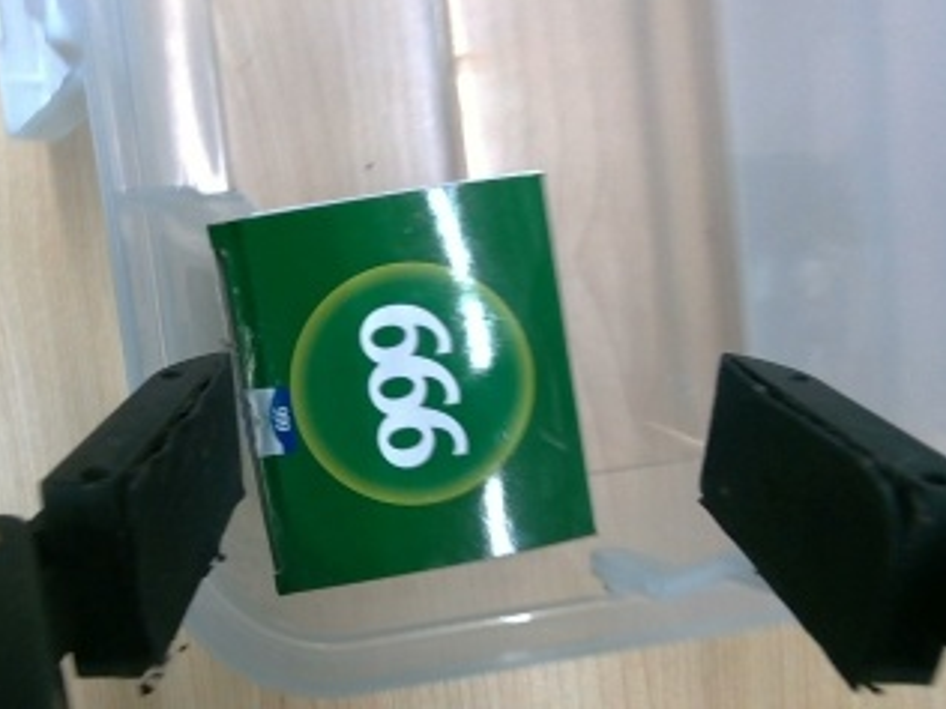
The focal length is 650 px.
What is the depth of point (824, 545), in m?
0.07
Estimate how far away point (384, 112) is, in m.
0.22
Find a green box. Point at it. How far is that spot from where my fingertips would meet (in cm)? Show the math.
Where the fingertips would meet: pixel (465, 400), depth ≈ 11.2 cm
Green box: pixel (390, 288), depth ≈ 14.2 cm
Ahead = object depth - fingertip depth = 14.2 - 11.2 = 3.0 cm
Right of the fingertips ≈ -1.4 cm
Down from the fingertips ≈ -2.2 cm
Straight-line distance = √(ahead² + right² + down²) = √(3.0² + (-1.4)² + (-2.2)²) = 4.0 cm
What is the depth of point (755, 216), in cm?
23.1
